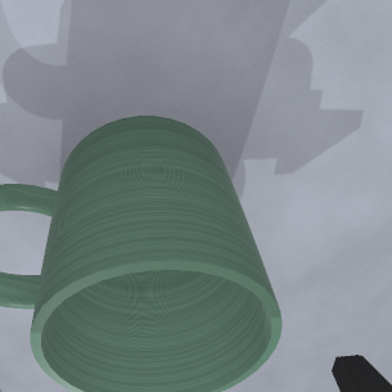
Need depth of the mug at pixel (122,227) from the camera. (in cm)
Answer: 10.2 cm
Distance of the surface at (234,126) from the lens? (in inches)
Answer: 6.4 in
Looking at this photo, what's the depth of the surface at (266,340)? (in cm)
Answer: 12.0 cm
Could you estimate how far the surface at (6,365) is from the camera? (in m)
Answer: 0.236 m
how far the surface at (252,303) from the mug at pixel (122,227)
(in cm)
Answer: 5.7 cm
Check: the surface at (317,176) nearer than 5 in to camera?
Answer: nope
